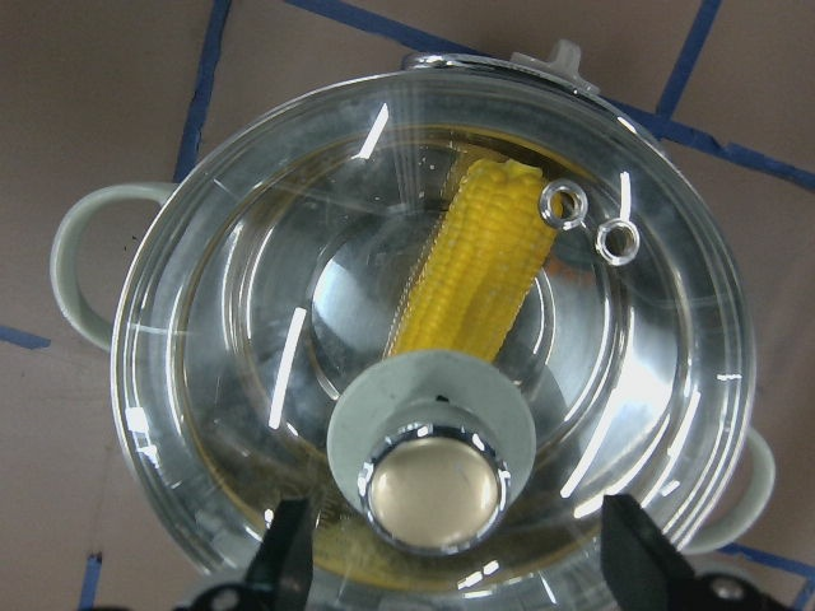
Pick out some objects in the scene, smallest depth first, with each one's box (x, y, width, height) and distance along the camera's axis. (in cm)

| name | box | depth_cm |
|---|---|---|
| yellow corn cob | [388, 159, 168, 203] | 24.8 |
| clear glass lid | [113, 69, 641, 541] | 29.7 |

